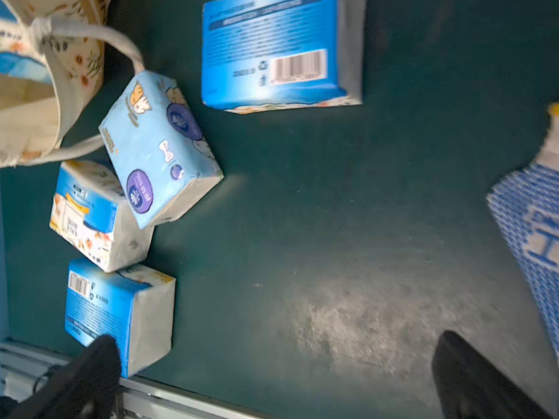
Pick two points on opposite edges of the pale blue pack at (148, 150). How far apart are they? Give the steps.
Physical size ~ 10.8 cm
Edge pixels: (114, 168), (198, 125)
Size in pixels = sqrt((198 - 114)**2 + (168 - 125)**2) = 94 px
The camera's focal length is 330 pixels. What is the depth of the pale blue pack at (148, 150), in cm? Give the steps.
Depth = focal length * physical size / size in pixels = 330 * 10.8 / 94 = 37.9 cm
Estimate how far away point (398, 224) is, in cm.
27.9
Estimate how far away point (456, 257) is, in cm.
25.7
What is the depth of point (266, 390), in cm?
34.9
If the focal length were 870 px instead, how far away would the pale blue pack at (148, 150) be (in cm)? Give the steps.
Depth = focal length * physical size / size in pixels = 870 * 10.8 / 94 = 100.0 cm
